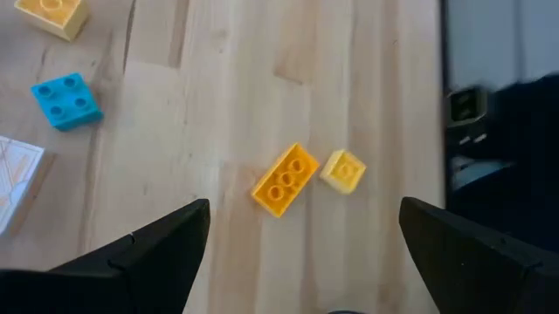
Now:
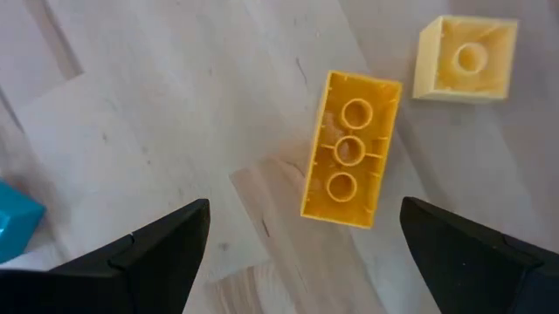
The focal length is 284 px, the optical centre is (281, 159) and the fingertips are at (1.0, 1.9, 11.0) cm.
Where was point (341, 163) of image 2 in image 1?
[281, 182]
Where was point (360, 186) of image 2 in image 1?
[283, 197]
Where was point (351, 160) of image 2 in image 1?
[286, 183]
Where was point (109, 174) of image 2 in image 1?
[156, 122]
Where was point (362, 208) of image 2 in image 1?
[280, 206]
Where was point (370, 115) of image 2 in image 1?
[302, 169]
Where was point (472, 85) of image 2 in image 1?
[342, 181]
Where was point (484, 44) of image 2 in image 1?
[352, 169]
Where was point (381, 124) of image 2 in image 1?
[304, 176]
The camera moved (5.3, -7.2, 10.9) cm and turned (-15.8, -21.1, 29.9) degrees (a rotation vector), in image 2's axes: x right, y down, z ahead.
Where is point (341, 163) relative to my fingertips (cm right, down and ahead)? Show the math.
In image 1: (281, 182)
Lens distortion: small
Corrected for the turn = (281, 182) rotated by (15.8, 21.1, -29.9) degrees = (379, 72)
Shift in y = 72 - 163 = -91 px
Pixels from centre = 72 - 159 = -87 px
Depth = (focal length × move down - pixels from centre × move ahead) / shift = (284 × (-7.2) - (-87) × 10.9) / (-91) = (-2044.8 - (-948.3)) / (-91) = -1096.5 / (-91) = 12.0 cm
Right of the camera = (x - centre x) × depth / focal length = (341 - 281) × 12.0 / 284 = 2.5 cm
Down from the camera = (y - centre y) × depth / focal length = (163 - 159) × 12.0 / 284 = 0.2 cm
From the fingertips = (right, down, depth) - fingertips = (2.5, 0.2, 12.0) - (1.0, 1.9, 11.0) = (1.5, -1.7, 1.0) cm
Between the fingers? no
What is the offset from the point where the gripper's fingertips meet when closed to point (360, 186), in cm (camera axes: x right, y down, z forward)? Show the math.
In image 1: (283, 197)
Lens distortion: small
Corrected for the turn = (283, 197) rotated by (15.8, 21.1, -29.9) degrees = (388, 85)
Shift in y = 85 - 186 = -101 px
Pixels from centre = 85 - 159 = -74 px
Depth = (focal length × move down - pixels from centre × move ahead) / shift = (284 × (-7.2) - (-74) × 10.9) / (-101) = (-2044.8 - (-806.6)) / (-101) = -1238.2 / (-101) = 12.3 cm
Right of the camera = (x - centre x) × depth / focal length = (360 - 281) × 12.3 / 284 = 3.4 cm
Down from the camera = (y - centre y) × depth / focal length = (186 - 159) × 12.3 / 284 = 1.2 cm
From the fingertips = (right, down, depth) - fingertips = (3.4, 1.2, 12.3) - (1.0, 1.9, 11.0) = (2.4, -0.7, 1.3) cm
Between the fingers? maybe
